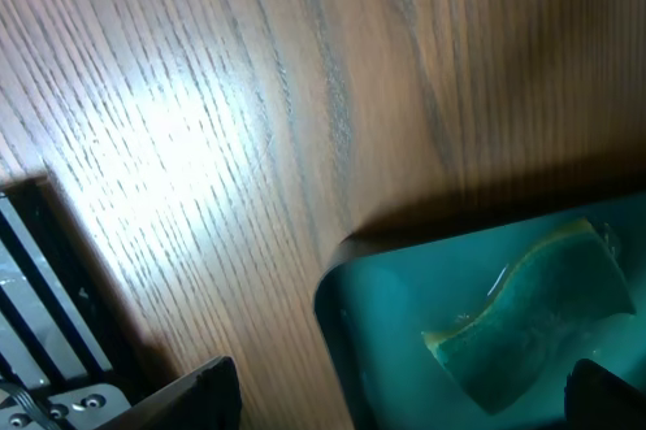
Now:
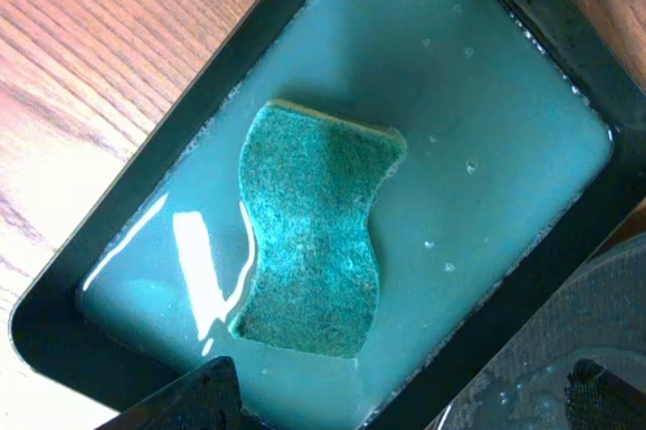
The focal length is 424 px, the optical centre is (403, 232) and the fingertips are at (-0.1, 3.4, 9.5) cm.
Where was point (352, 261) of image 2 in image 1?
[544, 354]
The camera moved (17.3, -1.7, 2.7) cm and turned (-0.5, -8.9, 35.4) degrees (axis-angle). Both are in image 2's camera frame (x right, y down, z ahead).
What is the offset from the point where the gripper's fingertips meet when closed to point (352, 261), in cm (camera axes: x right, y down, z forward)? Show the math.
Match in image 1: (544, 354)
Lens distortion: small
With the camera's turn undone = (544, 354) rotated by (0.5, 8.9, -35.4) degrees = (666, 227)
Shift in x = 666 - 352 = 314 px
Pixels from centre = 666 - 403 = 263 px
Depth = (focal length * move right - pixels from centre * move ahead) / shift = (424 * 17.3 - 263 * 2.7) / 314 = (7335.2 - 710.1) / 314 = 6625.1 / 314 = 21.1 cm
Right of the camera = (x - centre x) * depth / focal length = (352 - 403) * 21.1 / 424 = -2.5 cm
Down from the camera = (y - centre y) * depth / focal length = (261 - 232) * 21.1 / 424 = 1.4 cm
Offset = (right, down, depth) - fingertips = (-2.5, 1.4, 21.1) - (-0.1, 3.4, 9.5) = (-2.4, -2.0, 11.6) cm
If I closed now, would that point be between the fingertips? no
